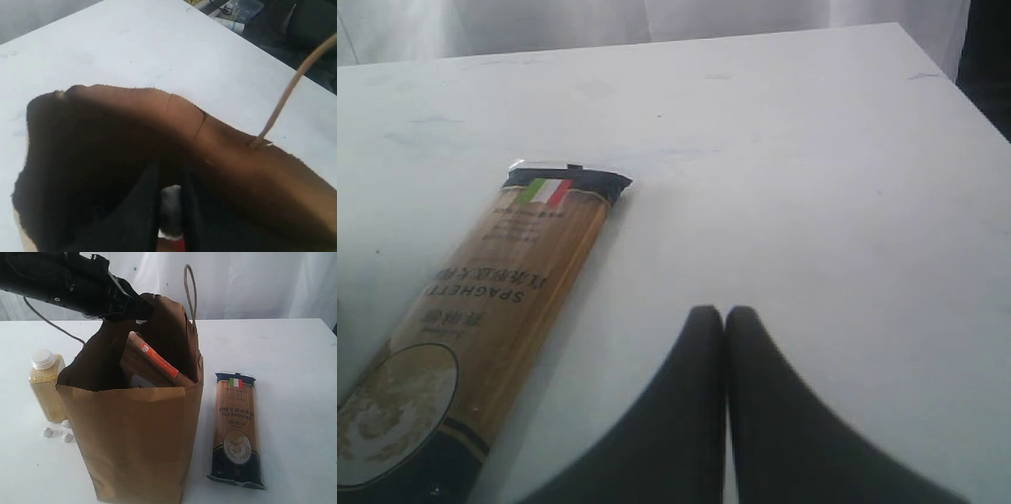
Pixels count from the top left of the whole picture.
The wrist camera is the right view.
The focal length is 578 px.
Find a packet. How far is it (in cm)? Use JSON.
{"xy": [479, 316], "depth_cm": 32.8}
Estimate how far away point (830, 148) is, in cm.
50.5
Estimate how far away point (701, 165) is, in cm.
49.6
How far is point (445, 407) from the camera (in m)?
0.284
